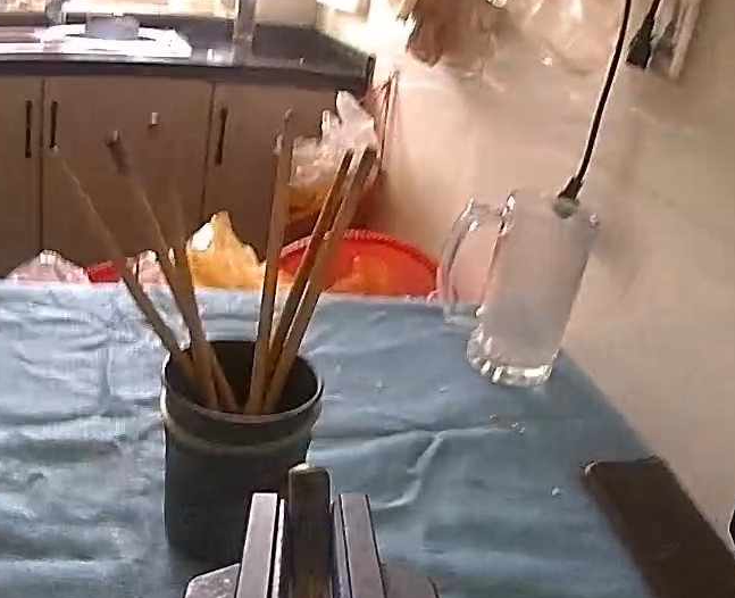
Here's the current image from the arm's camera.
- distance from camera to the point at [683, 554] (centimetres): 41.9
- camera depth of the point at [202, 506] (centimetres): 33.4
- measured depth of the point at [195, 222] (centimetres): 155.8
